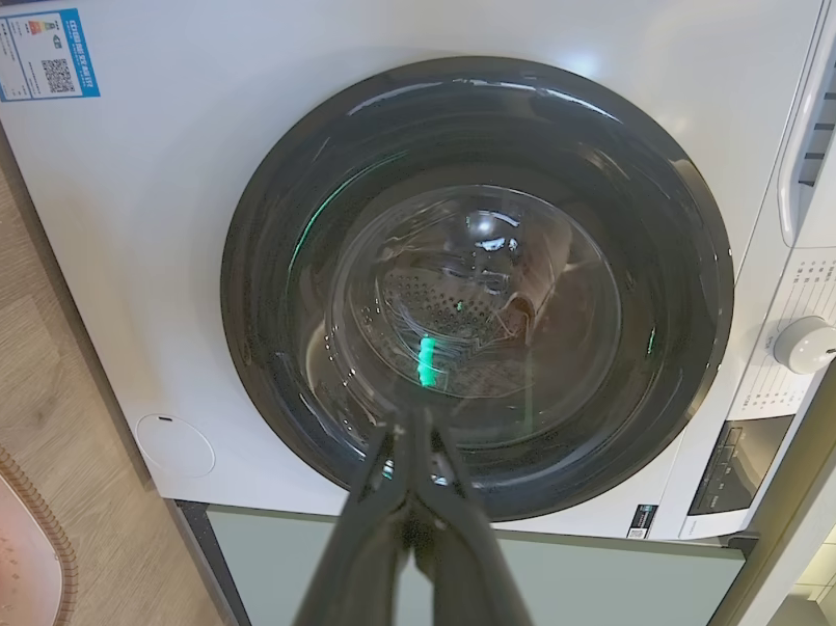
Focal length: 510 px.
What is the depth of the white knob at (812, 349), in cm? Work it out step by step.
Physical size ≈ 5.4 cm
Endpoints: (788, 325), (827, 364)
Size in pixels = √((827 - 788)² + (364 - 325)²) = 55 px
Distance from the camera = focal length × physical size / size in pixels = 510 × 5.4 / 55 = 50.1 cm
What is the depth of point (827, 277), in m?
0.44
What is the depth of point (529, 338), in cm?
53.3
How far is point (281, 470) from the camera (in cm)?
67.4
